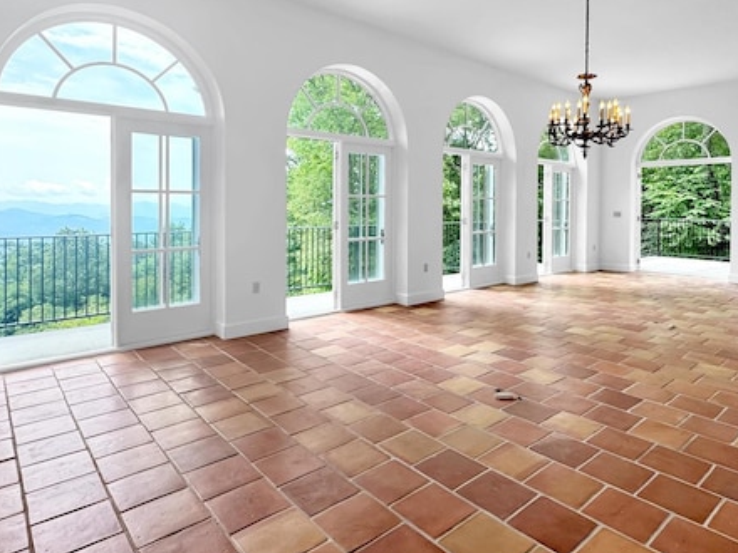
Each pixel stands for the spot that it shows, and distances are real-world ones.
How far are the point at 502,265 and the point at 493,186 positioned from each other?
1.15 metres

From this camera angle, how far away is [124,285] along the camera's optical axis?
421 cm

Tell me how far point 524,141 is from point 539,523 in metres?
6.07

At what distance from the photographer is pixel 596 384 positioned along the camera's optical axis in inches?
127

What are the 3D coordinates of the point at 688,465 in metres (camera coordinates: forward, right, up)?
(2.22, 1.44, -0.85)

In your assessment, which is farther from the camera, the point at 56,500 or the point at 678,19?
the point at 678,19

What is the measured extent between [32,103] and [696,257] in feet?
36.3

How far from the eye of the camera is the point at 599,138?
449 cm

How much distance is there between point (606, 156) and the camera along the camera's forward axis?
837 centimetres

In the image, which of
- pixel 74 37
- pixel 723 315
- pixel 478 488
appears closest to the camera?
pixel 478 488

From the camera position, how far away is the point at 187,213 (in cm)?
448

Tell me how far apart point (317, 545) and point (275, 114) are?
12.1 feet

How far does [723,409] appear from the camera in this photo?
2776mm

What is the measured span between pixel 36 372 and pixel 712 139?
11.7 meters

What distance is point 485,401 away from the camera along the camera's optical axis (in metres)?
3.03

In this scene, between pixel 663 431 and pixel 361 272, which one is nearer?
pixel 663 431

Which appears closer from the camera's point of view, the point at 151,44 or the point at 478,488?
the point at 478,488

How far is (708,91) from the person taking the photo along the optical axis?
22.9 ft

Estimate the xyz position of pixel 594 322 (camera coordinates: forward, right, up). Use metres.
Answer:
(4.87, 2.25, -0.45)

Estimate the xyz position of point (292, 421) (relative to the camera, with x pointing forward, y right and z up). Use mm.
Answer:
(2859, -395, -768)

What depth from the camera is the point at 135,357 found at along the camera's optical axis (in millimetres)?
4069

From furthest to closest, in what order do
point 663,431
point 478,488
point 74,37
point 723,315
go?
point 723,315
point 74,37
point 663,431
point 478,488

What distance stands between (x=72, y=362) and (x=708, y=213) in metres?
11.0
